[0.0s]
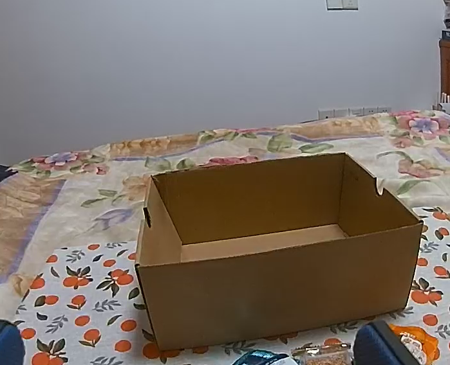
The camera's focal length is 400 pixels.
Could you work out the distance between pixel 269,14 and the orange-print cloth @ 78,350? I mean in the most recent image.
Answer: 1786 millimetres or so.
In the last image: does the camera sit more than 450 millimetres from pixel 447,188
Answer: yes
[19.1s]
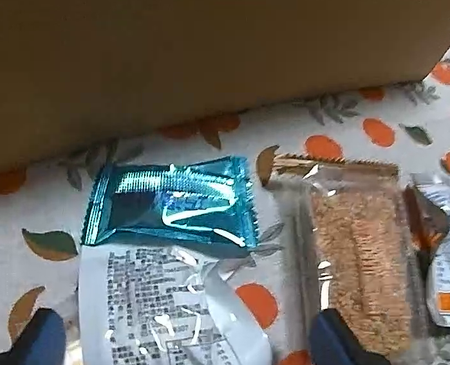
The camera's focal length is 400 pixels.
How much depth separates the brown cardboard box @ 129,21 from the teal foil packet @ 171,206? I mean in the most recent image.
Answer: The teal foil packet @ 171,206 sits 37 millimetres further back.
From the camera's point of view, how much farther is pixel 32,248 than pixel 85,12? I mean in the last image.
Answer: It's 41 millimetres deeper.
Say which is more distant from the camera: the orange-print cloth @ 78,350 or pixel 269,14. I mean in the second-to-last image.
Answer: Pixel 269,14 sits farther back.
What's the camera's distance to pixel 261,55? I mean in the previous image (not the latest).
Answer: Looks like 1898 millimetres.
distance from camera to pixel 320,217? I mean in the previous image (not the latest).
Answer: 648 millimetres.
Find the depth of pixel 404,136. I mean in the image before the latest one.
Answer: 1106 millimetres from the camera.
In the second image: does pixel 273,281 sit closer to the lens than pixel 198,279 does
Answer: no
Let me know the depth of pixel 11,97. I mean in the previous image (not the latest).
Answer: 1831 millimetres.
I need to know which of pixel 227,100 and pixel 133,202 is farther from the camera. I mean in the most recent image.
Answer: Pixel 227,100 is the farther one.
